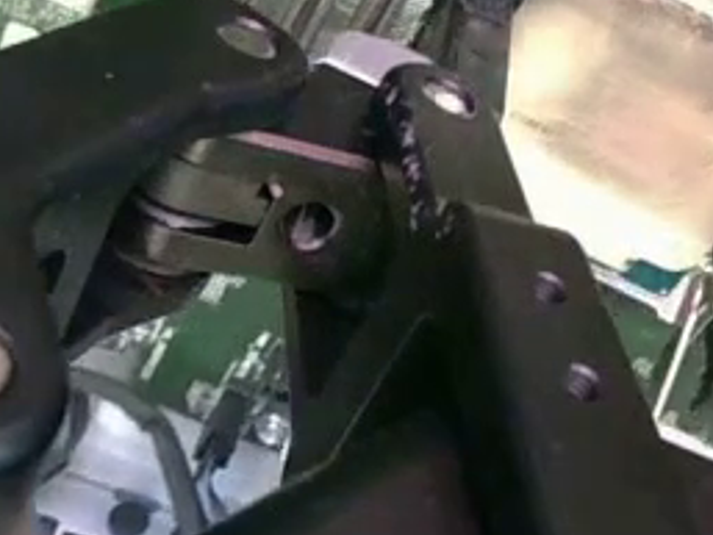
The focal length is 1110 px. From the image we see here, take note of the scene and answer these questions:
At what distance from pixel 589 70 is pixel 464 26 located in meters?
0.018

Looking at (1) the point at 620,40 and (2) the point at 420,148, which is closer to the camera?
(2) the point at 420,148

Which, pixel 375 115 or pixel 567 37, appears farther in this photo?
pixel 567 37

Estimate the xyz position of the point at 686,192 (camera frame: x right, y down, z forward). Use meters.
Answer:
(0.045, -0.010, 0.146)

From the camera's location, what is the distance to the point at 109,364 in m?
0.258

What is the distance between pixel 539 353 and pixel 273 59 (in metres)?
0.043

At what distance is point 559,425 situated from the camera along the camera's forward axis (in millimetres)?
73

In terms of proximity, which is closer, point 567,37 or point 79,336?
point 79,336

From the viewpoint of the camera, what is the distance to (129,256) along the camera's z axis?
0.334ft

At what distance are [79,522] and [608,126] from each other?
21.3 centimetres

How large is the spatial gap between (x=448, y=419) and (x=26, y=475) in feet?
0.092

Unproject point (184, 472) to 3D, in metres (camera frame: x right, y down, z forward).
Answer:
(-0.035, 0.042, 0.243)

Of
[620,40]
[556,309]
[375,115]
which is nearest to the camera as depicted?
[556,309]

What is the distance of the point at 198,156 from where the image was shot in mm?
101

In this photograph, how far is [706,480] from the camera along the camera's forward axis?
0.084 meters

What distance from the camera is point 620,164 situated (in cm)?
14.4

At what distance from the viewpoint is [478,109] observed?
0.113 meters

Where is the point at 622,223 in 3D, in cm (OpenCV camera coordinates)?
(3.7, -0.6, 15.1)

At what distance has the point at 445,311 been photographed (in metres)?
0.086

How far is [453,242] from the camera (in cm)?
8.9

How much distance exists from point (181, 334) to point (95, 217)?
0.159 m

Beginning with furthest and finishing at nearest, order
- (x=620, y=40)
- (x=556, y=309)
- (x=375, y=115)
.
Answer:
(x=620, y=40) > (x=375, y=115) > (x=556, y=309)
